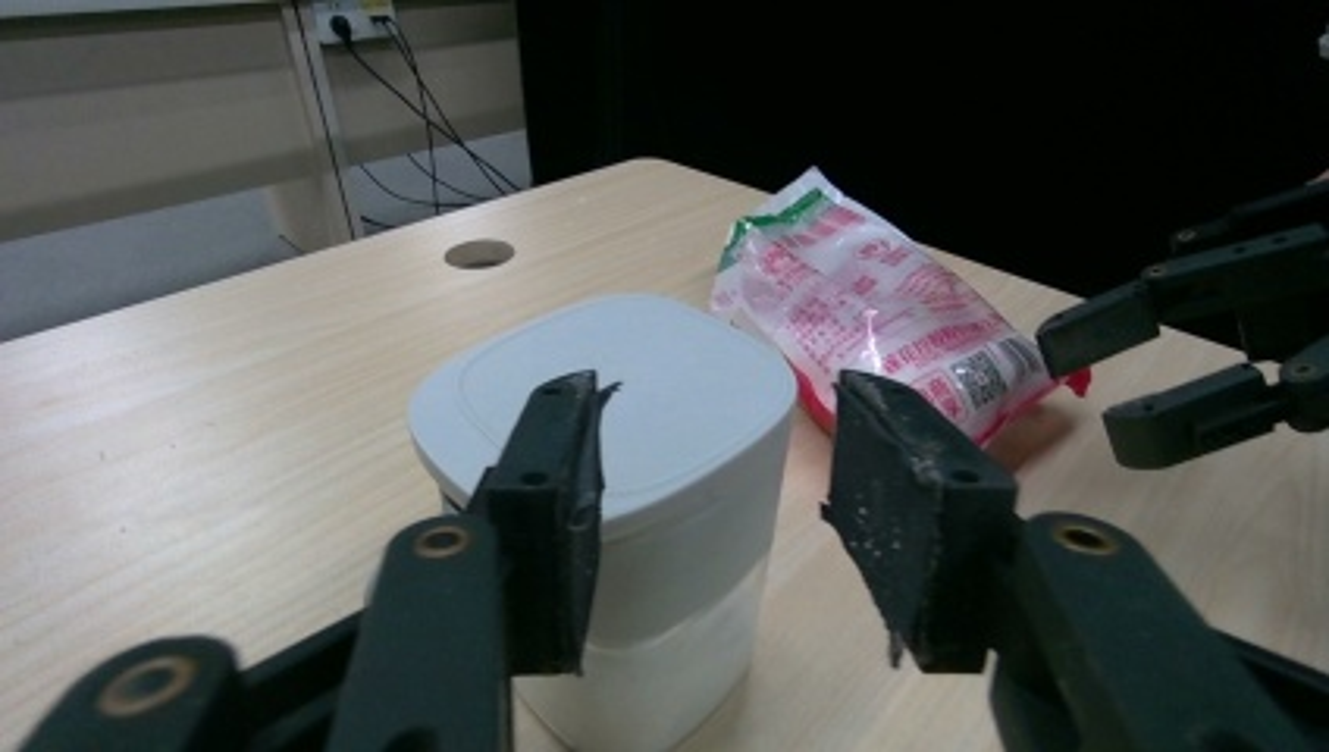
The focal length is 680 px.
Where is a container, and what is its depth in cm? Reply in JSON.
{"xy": [694, 424], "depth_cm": 15.3}
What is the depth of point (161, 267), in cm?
197.6
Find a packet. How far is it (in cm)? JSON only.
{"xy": [832, 286], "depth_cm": 32.9}
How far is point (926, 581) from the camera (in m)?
0.075
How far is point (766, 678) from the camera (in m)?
0.225
